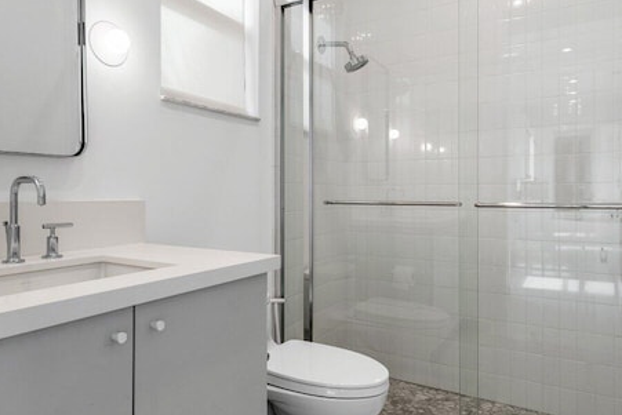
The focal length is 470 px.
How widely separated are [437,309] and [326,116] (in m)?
1.08

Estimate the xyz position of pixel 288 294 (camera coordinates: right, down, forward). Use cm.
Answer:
(-12, 45, 238)

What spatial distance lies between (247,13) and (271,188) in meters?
0.82

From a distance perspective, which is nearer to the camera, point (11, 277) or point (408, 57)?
point (11, 277)

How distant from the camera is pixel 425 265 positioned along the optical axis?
2.24 metres

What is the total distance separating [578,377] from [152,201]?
1.96m

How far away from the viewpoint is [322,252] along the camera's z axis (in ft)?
7.87

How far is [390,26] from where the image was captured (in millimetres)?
2253

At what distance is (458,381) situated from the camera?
216 centimetres

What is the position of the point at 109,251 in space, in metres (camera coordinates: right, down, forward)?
(-0.60, 0.13, 1.34)

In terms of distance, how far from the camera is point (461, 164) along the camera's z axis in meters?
2.24

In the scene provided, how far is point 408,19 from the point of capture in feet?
7.30

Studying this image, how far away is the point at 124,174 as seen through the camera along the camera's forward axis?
5.01 ft

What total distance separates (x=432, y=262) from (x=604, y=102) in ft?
3.23

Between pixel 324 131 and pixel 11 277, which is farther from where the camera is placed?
pixel 324 131

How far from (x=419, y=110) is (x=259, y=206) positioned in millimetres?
893

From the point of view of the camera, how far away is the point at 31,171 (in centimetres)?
127

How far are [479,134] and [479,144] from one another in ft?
0.15

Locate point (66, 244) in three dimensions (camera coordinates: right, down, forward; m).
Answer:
(-0.71, 0.11, 1.32)

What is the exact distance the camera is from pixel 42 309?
2.27 feet
